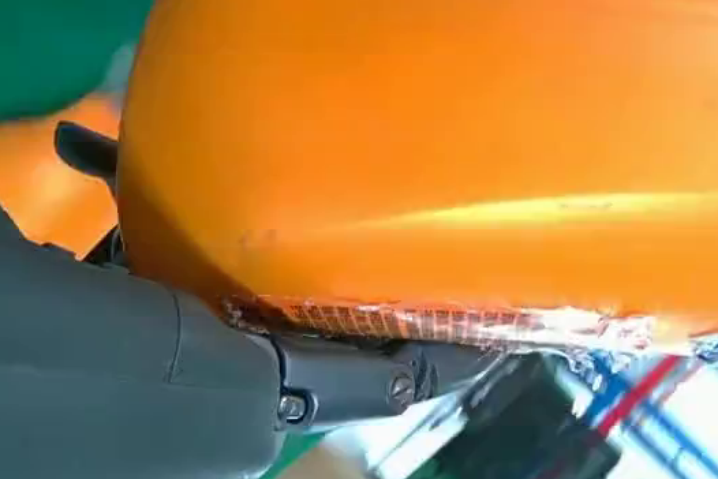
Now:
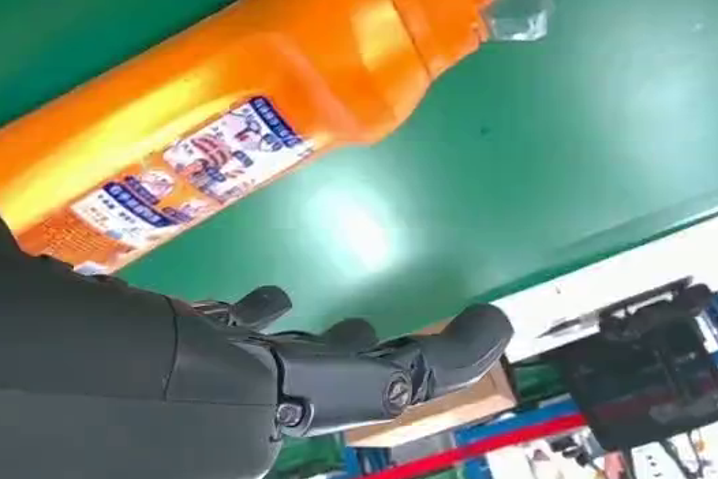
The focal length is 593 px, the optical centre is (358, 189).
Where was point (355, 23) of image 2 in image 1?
[17, 178]
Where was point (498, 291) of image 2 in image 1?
hidden
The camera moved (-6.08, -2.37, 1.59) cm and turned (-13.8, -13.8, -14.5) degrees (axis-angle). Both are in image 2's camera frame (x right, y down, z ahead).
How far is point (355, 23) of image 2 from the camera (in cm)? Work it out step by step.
In image 1: (17, 178)
Lens distortion: small
Corrected for the turn = (17, 178) rotated by (13.8, 13.8, 14.5) degrees = (205, -24)
Disparity in x = 205 - 355 = -150 px
Pixels from centre = 205 - 358 = -153 px
Depth = (focal length * move right - pixels from centre * move ahead) / disparity = (593 * (-6.08) - (-153) * 1.59) / (-150) = (-3605.44 - (-243.27)) / (-150) = -3362.17 / (-150) = 22.4 cm
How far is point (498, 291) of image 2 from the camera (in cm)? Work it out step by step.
In image 1: hidden, so can't triangulate
Depth ≈ 76.4 cm
